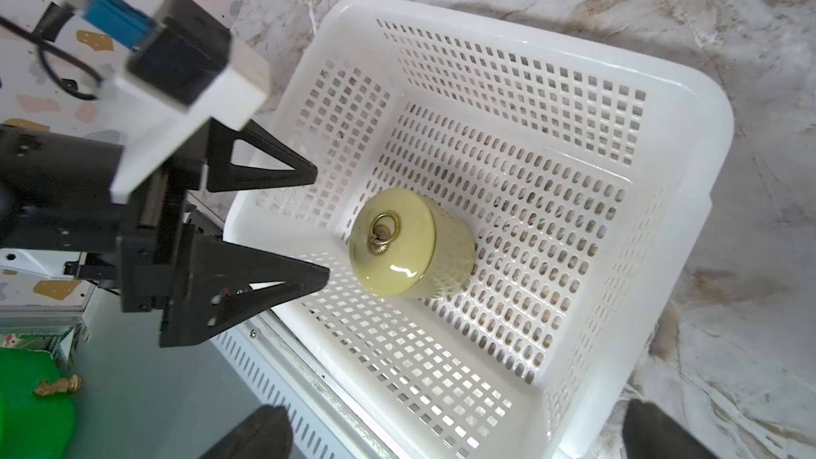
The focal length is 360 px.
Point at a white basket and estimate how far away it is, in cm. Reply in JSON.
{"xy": [567, 139], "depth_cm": 30.6}
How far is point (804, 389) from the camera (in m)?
0.229
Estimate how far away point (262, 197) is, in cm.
35.3
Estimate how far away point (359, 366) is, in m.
0.259
